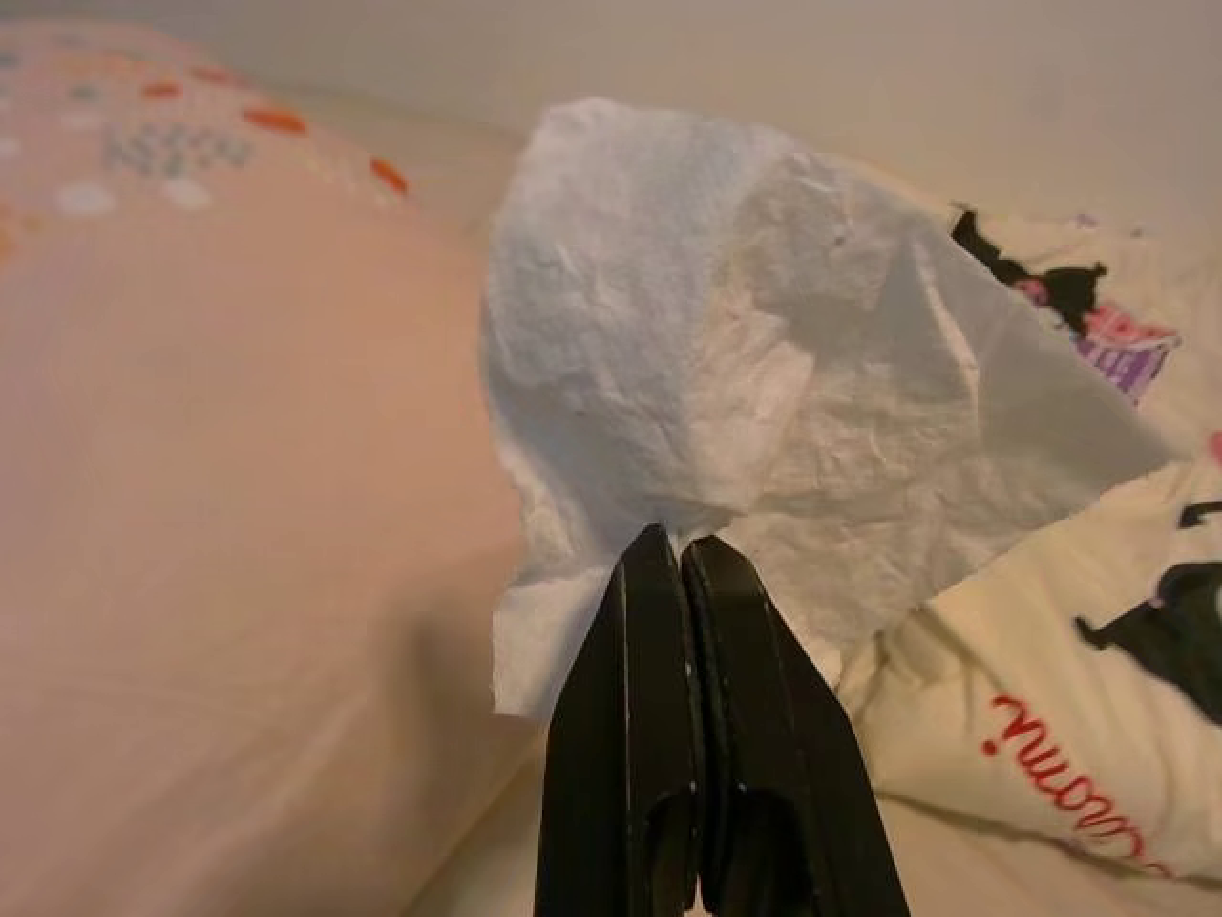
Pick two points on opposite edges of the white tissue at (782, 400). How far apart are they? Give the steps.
Real span ≈ 8.7 cm
Edge pixels: (491, 411), (1111, 389)
Apparent span = sqrt((1111 - 491)^2 + (411 - 389)^2) = 620 px
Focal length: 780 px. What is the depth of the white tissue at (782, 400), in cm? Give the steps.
Distance from the camera = focal length * real span / apparent span = 780 * 8.7 / 620 = 10.9 cm
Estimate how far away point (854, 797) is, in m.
0.067
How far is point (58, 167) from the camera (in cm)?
33.9
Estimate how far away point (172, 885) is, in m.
0.229
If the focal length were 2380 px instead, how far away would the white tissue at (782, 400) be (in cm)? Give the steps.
Distance from the camera = focal length * real span / apparent span = 2380 * 8.7 / 620 = 33.4 cm
